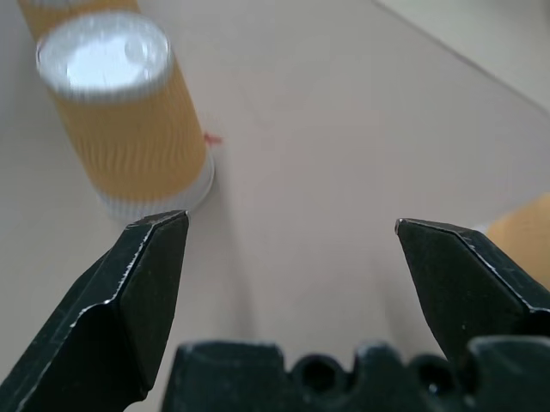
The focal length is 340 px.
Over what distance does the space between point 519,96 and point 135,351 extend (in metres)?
0.326

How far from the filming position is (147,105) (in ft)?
0.486

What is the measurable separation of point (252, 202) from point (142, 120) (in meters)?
0.080

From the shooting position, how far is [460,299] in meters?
0.073

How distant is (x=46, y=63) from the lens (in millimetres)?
141

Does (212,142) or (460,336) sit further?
(212,142)

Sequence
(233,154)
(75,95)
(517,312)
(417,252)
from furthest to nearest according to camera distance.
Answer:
(233,154), (75,95), (417,252), (517,312)

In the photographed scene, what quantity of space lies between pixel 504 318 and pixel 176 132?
15.0cm

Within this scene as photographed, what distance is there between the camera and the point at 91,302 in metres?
0.056

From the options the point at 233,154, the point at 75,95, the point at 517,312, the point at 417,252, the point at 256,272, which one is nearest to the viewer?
the point at 517,312

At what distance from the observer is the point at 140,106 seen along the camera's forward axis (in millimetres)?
146

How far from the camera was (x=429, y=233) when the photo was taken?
8.6 cm

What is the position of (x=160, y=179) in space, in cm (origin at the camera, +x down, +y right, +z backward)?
(-1.3, -5.8, -17.6)

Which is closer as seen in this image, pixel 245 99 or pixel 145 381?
pixel 145 381

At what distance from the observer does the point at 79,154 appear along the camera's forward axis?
164 mm

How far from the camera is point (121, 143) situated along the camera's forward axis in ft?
0.506

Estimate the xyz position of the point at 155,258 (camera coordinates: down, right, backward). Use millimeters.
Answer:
(11, -24, -71)

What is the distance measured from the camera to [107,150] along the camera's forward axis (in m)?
0.156

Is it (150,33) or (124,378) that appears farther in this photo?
(150,33)

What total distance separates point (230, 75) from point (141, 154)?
13.6cm

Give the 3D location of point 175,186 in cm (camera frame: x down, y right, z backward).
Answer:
(-1.0, -5.2, -18.5)

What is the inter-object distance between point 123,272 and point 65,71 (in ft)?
0.394
